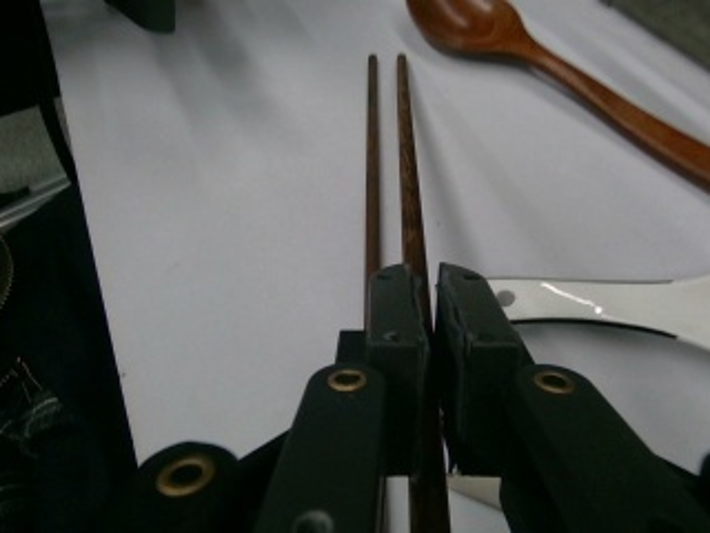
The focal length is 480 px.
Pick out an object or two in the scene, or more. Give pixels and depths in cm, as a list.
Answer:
- white spoon (704, 309): 13.7 cm

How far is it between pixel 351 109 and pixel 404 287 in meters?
0.154

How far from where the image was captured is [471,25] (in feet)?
0.699

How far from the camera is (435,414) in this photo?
0.277 feet

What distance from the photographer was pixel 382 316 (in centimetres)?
8.1

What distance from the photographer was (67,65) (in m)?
0.291

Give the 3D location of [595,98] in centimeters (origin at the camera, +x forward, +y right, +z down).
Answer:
(18.7, 9.6, -6.7)

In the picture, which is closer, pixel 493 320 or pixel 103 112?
pixel 493 320

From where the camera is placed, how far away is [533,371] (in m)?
0.069

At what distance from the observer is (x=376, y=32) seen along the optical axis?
0.249 meters

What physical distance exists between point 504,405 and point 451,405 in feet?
0.035

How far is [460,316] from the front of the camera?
0.079m

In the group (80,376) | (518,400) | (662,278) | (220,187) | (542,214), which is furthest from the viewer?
(80,376)

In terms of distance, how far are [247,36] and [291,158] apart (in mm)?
101

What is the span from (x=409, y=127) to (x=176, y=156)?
11.3 centimetres

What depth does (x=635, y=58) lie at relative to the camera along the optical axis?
203 millimetres

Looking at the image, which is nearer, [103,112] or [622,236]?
[622,236]

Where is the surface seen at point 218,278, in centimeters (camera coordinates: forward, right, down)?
(19.3, -5.3, 0.5)
